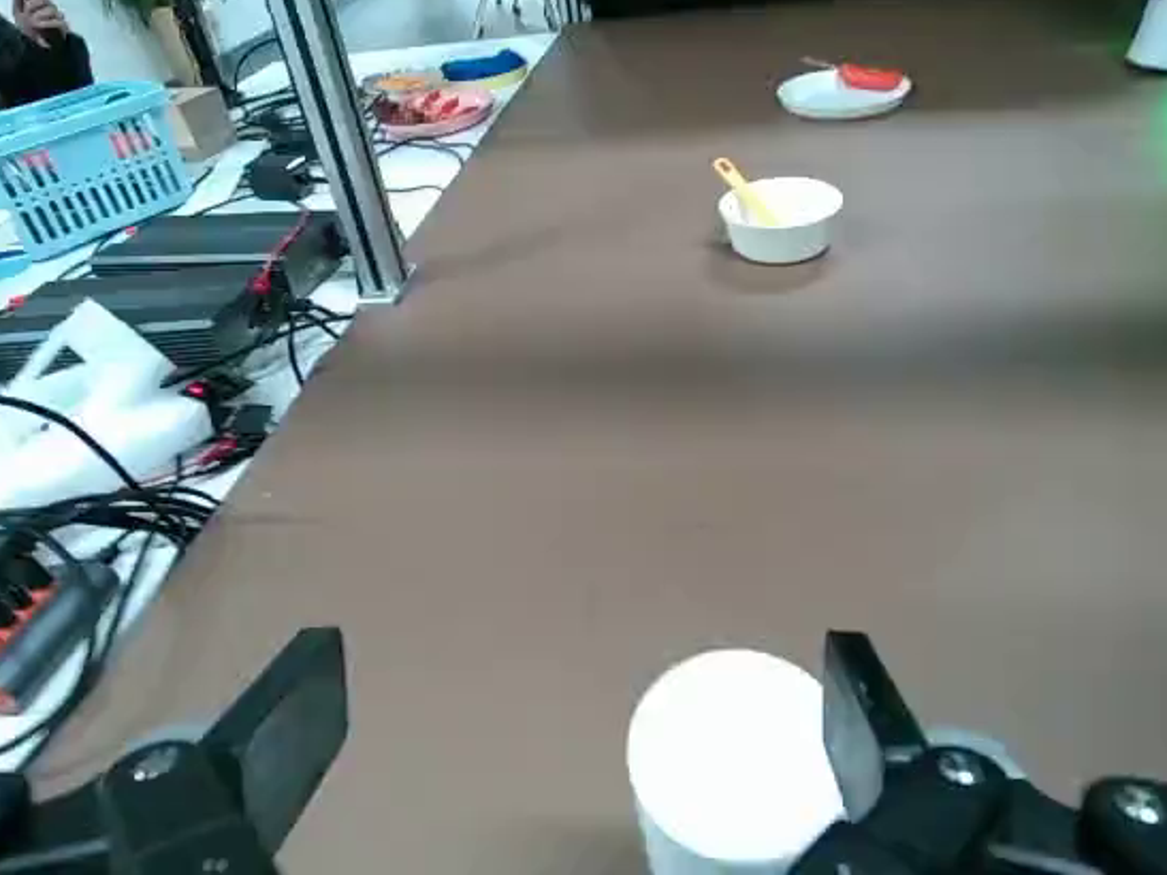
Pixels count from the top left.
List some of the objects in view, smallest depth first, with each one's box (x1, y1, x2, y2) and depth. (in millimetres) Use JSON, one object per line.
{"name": "white paper cup", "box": [627, 651, 843, 875], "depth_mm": 218}
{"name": "white bowl", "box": [719, 177, 843, 265], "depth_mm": 837}
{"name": "yellow spoon", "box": [713, 158, 781, 226], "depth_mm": 881}
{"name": "white plate", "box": [777, 68, 911, 120], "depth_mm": 1184}
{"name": "pink plate", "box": [373, 88, 495, 141], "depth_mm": 1332}
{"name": "cardboard box", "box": [171, 88, 235, 162], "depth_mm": 1343}

